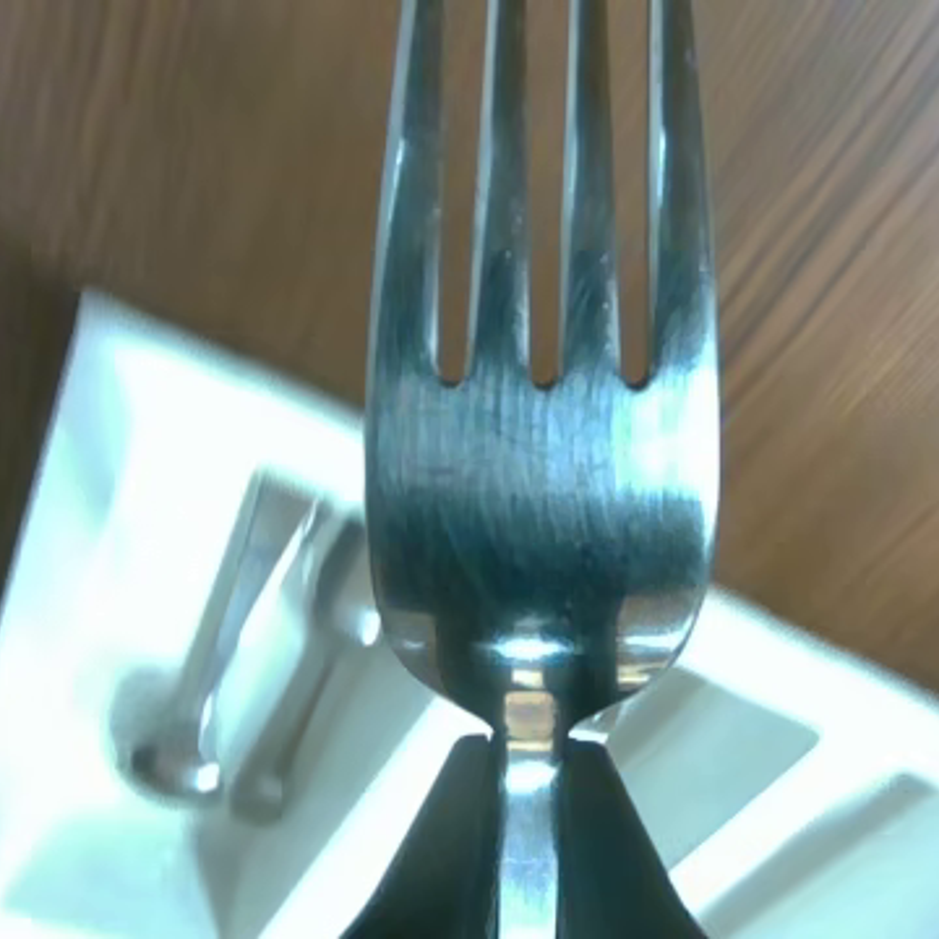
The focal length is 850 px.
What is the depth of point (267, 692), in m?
0.307
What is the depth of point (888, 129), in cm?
19.8
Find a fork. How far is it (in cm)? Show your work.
Position in the image: (541, 486)
Edges: (366, 468), (715, 468)
Apparent size = 715 − 366 = 349 px
Actual size ≈ 3.6 cm
Distance = focal length × actual size ÷ apparent size = 850 × 3.6 ÷ 349 = 8.8 cm
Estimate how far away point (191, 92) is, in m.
0.202
